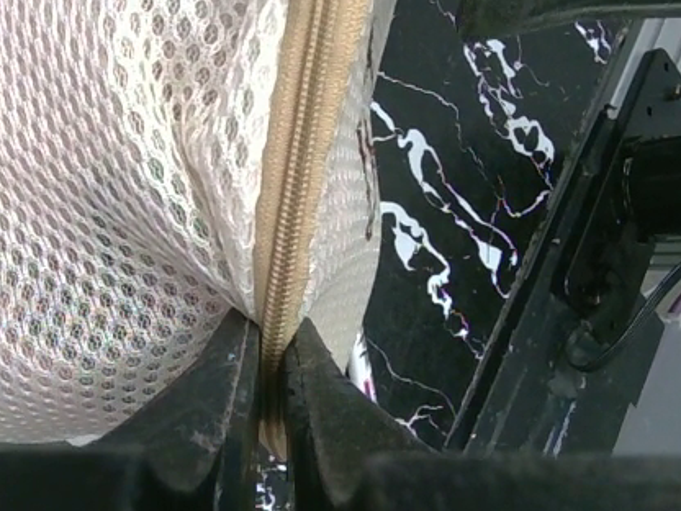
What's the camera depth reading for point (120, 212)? ~125 mm.
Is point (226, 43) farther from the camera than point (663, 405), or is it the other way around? Point (663, 405).
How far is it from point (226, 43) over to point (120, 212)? ~36 mm.
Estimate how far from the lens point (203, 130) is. ~116 mm.
